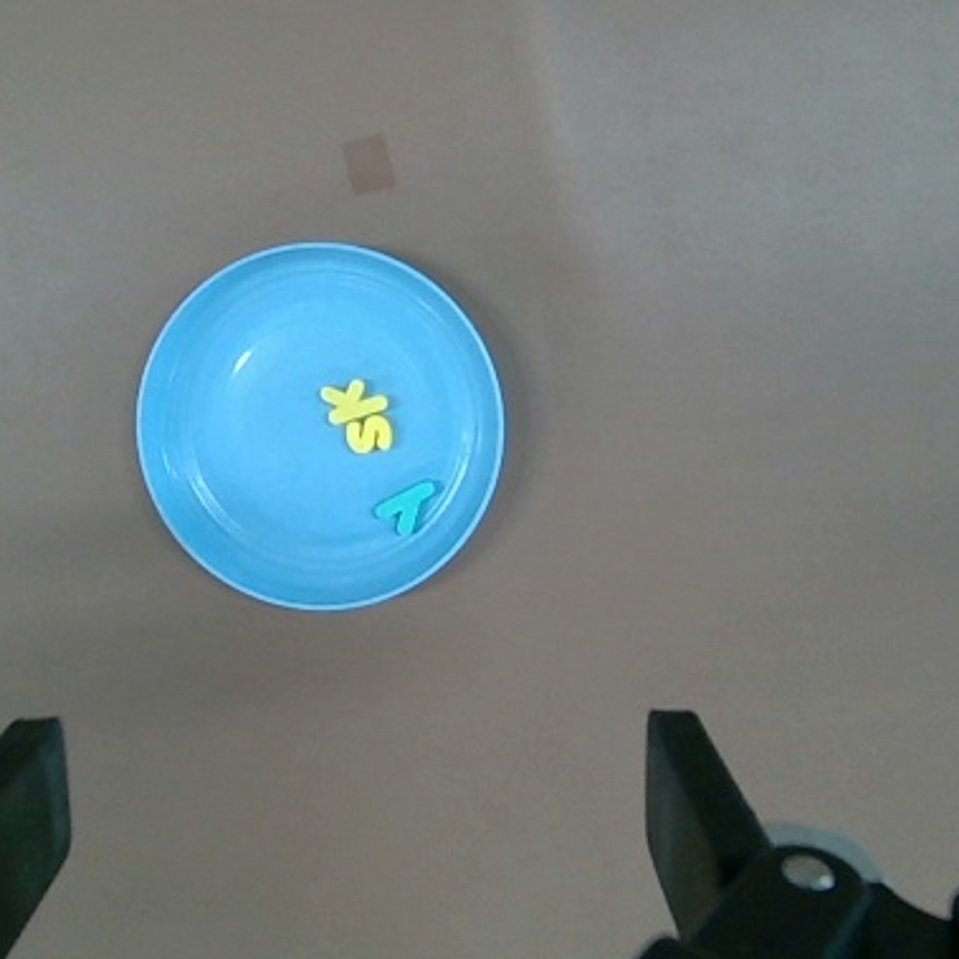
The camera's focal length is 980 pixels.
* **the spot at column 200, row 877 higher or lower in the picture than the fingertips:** lower
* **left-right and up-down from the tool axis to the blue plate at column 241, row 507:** 3.6 inches to the left / 2.1 inches down
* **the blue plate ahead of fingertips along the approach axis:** 15.0 inches
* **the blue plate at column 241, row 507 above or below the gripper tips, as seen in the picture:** above
